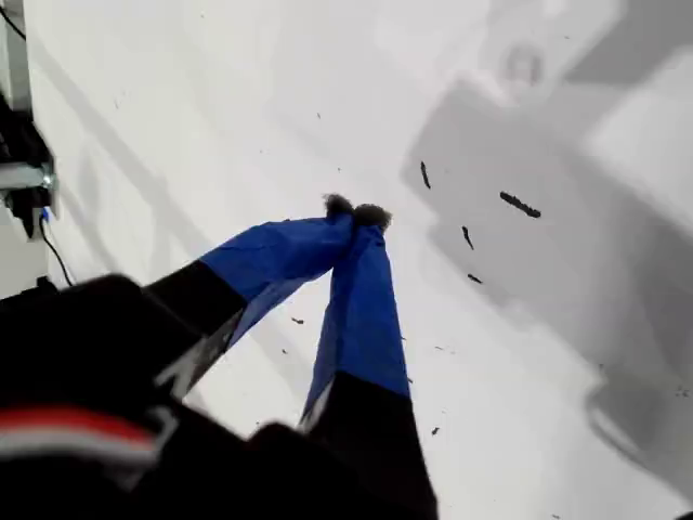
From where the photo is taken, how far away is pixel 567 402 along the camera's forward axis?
0.17 m

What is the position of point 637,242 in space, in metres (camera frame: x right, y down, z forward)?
(0.080, -0.005, 0.147)

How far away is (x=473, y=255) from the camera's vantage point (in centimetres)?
18.2

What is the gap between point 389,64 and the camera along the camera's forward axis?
0.19 meters

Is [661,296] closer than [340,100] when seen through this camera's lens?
Yes

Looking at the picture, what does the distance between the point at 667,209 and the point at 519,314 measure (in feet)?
0.18

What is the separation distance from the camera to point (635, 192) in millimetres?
144

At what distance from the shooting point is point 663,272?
14.4 cm

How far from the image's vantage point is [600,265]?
6.09 inches

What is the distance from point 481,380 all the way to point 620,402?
1.86 inches

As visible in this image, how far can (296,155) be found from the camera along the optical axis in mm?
230

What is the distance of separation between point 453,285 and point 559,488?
7.8 centimetres

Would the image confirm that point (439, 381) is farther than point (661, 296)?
Yes

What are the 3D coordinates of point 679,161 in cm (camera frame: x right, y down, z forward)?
(8.5, -2.5, 13.5)

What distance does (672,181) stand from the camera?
0.450 ft

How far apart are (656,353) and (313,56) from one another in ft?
0.51

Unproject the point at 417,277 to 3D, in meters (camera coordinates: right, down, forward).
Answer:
(0.028, 0.007, 0.203)

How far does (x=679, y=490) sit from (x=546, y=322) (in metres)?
0.06

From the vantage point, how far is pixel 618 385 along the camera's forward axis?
0.16m

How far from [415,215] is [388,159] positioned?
2.3 centimetres
